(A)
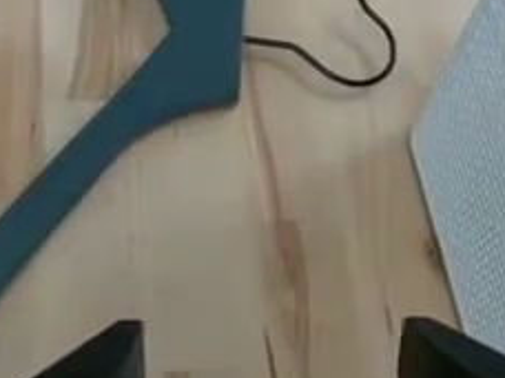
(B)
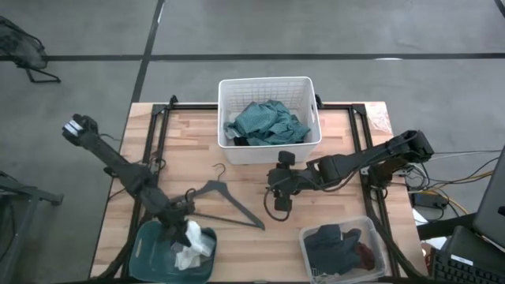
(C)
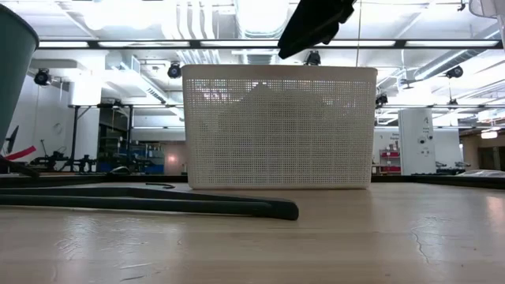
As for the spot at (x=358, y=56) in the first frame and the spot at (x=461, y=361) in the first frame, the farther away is the spot at (x=358, y=56) in the first frame.
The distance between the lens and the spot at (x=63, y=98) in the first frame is thirty-four centimetres.
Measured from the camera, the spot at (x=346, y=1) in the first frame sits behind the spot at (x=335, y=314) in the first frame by eight centimetres.
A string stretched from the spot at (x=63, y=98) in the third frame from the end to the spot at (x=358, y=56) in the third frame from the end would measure fifteen centimetres.
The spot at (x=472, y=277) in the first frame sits thirty-one centimetres from the camera.
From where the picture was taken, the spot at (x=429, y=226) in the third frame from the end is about thirty-five centimetres away.
